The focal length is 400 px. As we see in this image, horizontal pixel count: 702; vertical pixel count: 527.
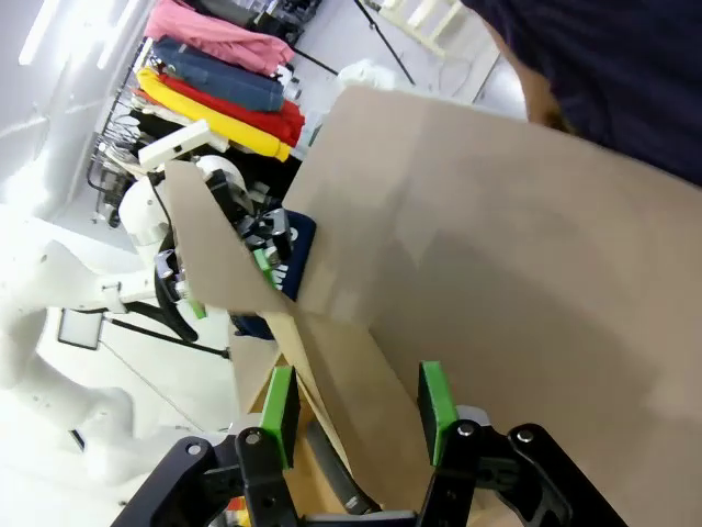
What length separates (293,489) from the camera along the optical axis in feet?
1.296

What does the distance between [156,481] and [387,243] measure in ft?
1.300

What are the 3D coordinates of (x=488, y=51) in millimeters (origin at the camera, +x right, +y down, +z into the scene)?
(635, -1021, 1576)

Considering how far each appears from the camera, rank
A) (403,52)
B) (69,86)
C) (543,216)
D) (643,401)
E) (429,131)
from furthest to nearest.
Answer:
(69,86) > (403,52) > (429,131) > (543,216) > (643,401)

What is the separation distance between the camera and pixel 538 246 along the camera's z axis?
286 mm

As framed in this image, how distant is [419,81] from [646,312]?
6.856 ft

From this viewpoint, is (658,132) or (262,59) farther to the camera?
(262,59)

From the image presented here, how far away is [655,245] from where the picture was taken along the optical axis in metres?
0.202

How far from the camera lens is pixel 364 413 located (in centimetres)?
27.2

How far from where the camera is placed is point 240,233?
37.5 cm

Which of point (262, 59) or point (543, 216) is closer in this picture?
point (543, 216)

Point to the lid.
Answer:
[341, 384]

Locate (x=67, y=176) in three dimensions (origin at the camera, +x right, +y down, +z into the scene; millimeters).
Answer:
(-3924, -1309, 4389)

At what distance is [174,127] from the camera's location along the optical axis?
152.1cm

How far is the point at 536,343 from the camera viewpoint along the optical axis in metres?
0.262

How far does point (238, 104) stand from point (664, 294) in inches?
65.94

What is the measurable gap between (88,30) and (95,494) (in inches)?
160.44

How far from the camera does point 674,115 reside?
166 mm
